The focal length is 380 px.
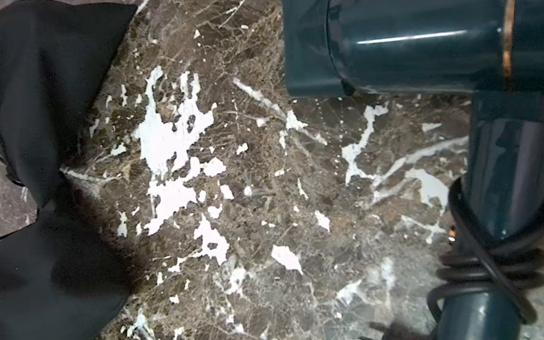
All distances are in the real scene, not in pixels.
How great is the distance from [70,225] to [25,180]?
0.054 m

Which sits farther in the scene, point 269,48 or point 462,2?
point 269,48

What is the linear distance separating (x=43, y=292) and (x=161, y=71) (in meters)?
0.198

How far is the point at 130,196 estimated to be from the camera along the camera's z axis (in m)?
0.363

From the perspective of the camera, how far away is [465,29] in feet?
0.496

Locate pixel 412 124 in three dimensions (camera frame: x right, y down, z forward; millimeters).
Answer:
(83, -26, 221)

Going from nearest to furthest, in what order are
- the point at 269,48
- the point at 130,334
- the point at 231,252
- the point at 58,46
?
the point at 269,48 < the point at 231,252 < the point at 58,46 < the point at 130,334

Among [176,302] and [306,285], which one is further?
[176,302]

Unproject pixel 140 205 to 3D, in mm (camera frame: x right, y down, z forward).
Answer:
(-121, 30, 354)

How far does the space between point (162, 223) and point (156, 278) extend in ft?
0.153

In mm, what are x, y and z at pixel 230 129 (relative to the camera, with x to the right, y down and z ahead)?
(-32, -31, 296)

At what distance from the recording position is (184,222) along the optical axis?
0.323m

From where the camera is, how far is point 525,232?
0.160 m

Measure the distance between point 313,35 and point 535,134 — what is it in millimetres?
113

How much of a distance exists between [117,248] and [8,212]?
23.2 centimetres

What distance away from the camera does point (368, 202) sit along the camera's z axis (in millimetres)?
236

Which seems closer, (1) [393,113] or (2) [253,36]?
(1) [393,113]

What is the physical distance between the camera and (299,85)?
0.730 feet

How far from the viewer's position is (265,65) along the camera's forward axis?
0.910ft

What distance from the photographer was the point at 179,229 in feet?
1.069

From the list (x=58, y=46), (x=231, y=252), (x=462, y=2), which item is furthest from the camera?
(x=58, y=46)

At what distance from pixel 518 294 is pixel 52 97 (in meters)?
0.363

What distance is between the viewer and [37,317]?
0.316 meters
